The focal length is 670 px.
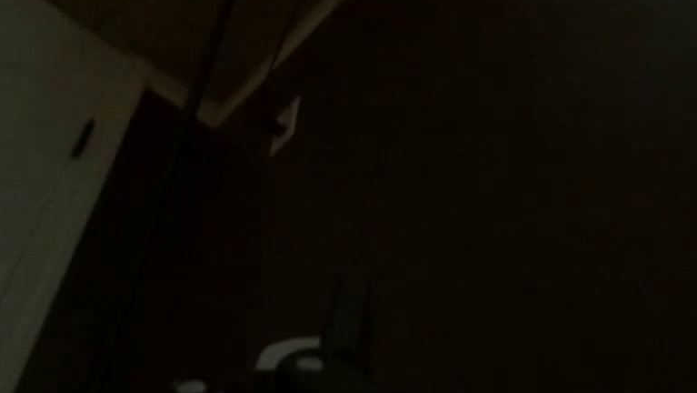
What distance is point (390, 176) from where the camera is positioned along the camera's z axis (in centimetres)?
79.7

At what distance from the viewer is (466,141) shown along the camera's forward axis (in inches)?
27.78

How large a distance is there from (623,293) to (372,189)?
40.7cm

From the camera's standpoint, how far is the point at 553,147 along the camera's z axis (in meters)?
0.591

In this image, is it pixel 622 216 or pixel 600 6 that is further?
pixel 600 6

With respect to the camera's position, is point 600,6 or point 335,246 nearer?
point 600,6

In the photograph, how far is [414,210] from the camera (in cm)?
71.5

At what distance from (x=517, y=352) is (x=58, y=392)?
915 millimetres

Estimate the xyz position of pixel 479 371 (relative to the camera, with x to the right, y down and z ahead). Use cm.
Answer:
(10.4, 13.9, 51.8)

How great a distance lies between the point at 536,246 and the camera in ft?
1.782

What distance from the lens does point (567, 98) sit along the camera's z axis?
611 mm

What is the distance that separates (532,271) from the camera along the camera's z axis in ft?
1.745

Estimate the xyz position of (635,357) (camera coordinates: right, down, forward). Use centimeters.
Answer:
(18.8, 10.5, 41.6)

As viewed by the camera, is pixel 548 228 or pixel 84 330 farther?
pixel 84 330

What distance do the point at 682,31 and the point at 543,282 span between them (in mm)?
243

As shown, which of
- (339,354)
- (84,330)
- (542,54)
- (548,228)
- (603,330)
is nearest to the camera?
(339,354)

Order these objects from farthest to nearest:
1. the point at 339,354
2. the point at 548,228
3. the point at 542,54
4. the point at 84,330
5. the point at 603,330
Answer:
the point at 84,330, the point at 542,54, the point at 548,228, the point at 603,330, the point at 339,354

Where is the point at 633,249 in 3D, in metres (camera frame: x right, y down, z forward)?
(0.206, 0.038, 0.462)

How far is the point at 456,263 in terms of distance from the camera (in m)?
0.616

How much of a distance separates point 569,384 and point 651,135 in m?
0.207

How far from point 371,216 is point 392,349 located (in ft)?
0.650

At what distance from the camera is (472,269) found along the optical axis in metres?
0.591

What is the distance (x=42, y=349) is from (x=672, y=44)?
1.073 metres
